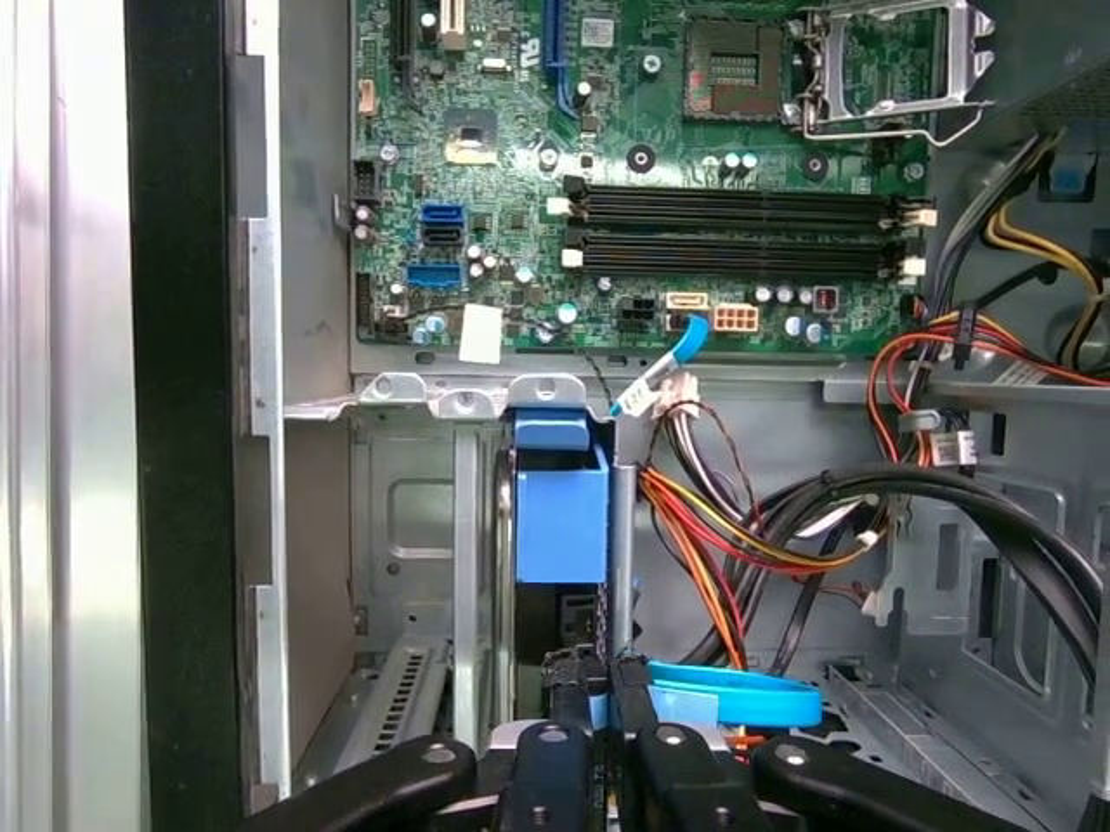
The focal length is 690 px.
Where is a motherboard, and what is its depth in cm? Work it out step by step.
Position in the image: (592, 169)
Opposite edges: (352, 177), (925, 177)
Size in the image = 925 - 352 = 573 px
Physical size ≈ 24.3 cm
Distance from the camera = focal length · physical size / size in the image = 690 · 24.3 / 573 = 29.3 cm
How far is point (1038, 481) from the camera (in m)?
0.23
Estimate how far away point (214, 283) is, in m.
0.13
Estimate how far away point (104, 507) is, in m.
0.31
